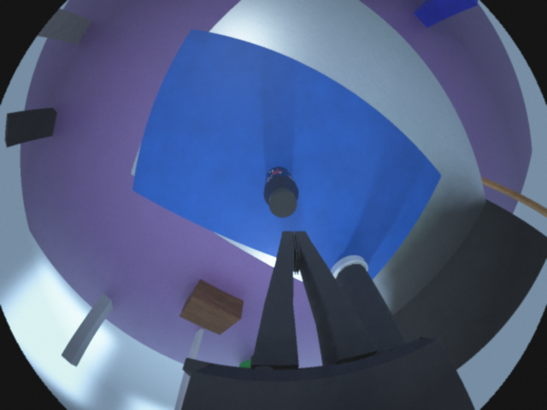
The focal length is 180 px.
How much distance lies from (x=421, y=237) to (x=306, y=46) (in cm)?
50.1

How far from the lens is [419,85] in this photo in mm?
227

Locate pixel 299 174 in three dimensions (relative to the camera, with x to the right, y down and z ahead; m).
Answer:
(0.044, -0.051, 0.298)

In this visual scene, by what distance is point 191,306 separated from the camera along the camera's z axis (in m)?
1.27

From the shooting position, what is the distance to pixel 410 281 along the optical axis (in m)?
0.42

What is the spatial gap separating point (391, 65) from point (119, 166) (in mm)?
1661

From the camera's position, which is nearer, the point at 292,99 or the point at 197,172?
the point at 292,99

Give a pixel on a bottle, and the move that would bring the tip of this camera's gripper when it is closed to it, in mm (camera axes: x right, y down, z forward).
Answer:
[281,196], offset (-7, -38, 48)

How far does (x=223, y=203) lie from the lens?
1.036 feet

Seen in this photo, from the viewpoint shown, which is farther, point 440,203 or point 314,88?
point 440,203

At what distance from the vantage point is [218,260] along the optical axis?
52.52 inches

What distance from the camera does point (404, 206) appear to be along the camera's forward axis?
1.053ft

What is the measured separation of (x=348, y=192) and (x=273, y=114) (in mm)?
188

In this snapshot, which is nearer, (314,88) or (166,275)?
(314,88)

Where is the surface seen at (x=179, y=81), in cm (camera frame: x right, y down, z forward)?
(-16.4, -21.4, 23.2)

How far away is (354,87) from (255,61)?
170mm

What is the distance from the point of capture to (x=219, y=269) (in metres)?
1.37

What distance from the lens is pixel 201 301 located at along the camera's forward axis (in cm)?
123.7
